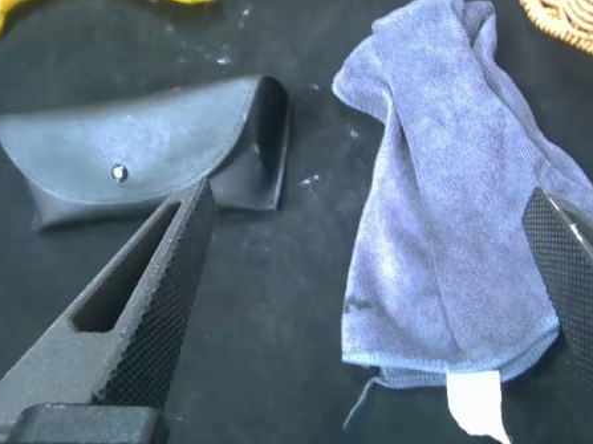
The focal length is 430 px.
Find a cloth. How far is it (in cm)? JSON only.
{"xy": [450, 314], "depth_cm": 19.0}
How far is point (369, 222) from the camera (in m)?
0.214
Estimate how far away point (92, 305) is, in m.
0.083
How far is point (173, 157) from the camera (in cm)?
23.0
